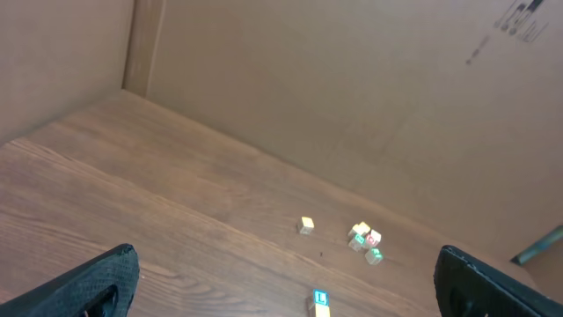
Work out how far the spot at (281, 109) is from the camera's viewpoint. (Unit: centimeters) Answer in JSON.

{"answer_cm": 90.7}

Quick one: depth of the spot at (507, 176)? (Unit: centimeters) Answer in JSON.

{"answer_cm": 90.8}

How far does the spot at (452, 92) lie from the point of view of this shot? (Unit: centimeters) Answer in JSON.

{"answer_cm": 80.2}

How far does the camera sit from the spot at (74, 262)? (Unit: centimeters) Answer in JSON.

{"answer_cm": 47.5}

Range to the spot at (433, 61)? (Unit: centimeters) Answer in JSON.

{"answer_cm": 77.0}

is the spot at (420, 280) more distant from the lens than the spot at (161, 278)
Answer in JSON.

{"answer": true}

How much distance lies between the spot at (507, 176) and the spot at (433, 61), point to point? (Unit: centimeters) Answer in JSON.

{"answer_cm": 46.9}

